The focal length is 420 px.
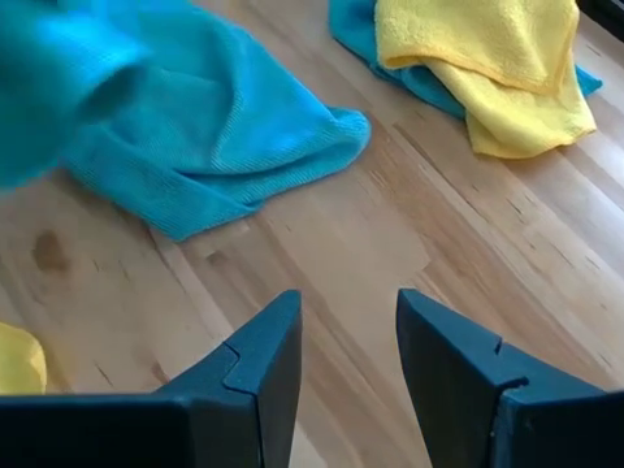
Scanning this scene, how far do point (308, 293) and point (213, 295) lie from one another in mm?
57

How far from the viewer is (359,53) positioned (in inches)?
13.19

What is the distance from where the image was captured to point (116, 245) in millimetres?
263

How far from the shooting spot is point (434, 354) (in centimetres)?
8.0

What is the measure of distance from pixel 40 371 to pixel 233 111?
187mm

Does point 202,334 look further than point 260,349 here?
Yes

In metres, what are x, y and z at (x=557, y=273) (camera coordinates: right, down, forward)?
(0.162, 0.026, 0.275)

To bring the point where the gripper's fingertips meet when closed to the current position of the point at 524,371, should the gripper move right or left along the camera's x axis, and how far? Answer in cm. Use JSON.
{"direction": "right", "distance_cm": 2.1}

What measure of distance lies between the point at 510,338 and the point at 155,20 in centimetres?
32.2

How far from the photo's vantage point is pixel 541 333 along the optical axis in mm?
259

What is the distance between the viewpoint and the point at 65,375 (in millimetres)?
232

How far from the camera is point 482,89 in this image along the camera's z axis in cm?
29.2

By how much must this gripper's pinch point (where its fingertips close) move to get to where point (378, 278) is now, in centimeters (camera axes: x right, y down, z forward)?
(3.1, 1.0, 15.7)

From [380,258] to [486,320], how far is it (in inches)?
2.98

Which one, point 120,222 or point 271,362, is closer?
point 271,362

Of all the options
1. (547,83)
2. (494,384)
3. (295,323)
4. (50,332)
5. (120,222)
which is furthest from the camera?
(547,83)

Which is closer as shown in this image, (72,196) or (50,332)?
(50,332)

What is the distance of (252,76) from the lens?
0.950ft

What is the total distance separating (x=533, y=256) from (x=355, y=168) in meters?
0.13

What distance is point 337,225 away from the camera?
279 mm

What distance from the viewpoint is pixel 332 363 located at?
244 millimetres

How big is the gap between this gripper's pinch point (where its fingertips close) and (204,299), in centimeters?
16.4

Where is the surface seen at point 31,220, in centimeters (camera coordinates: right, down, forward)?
(-17.8, -0.9, 26.6)

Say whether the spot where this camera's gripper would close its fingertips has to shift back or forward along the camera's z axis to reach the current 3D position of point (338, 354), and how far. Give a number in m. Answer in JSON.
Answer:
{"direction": "forward", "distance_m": 0.137}

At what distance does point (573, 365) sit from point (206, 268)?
0.23 metres

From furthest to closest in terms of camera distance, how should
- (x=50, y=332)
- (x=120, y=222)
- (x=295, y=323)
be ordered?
1. (x=120, y=222)
2. (x=50, y=332)
3. (x=295, y=323)

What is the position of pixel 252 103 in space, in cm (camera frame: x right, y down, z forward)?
(-4.0, -8.8, 28.3)
